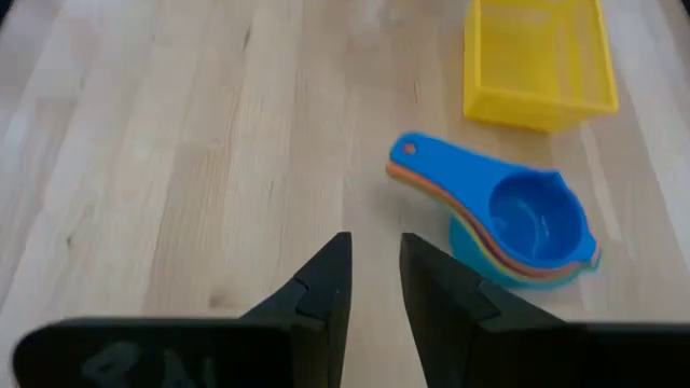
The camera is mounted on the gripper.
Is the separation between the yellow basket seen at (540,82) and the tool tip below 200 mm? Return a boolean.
False
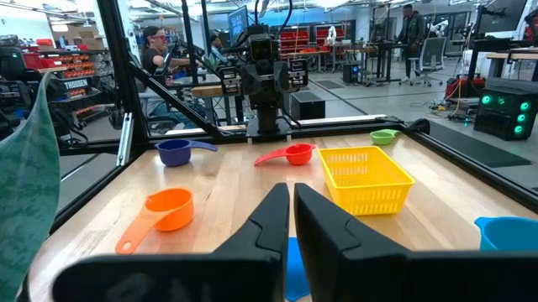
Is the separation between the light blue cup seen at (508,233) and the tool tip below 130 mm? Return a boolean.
False
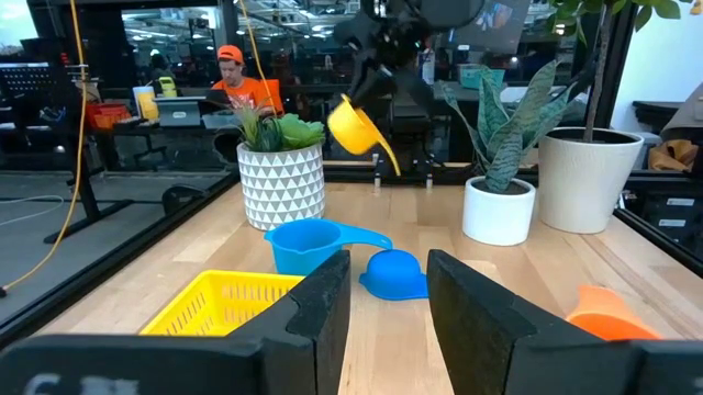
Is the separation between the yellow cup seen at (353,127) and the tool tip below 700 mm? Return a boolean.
True
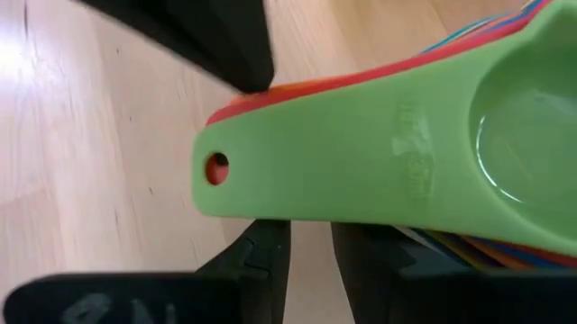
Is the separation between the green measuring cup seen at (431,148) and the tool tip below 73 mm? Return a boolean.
True
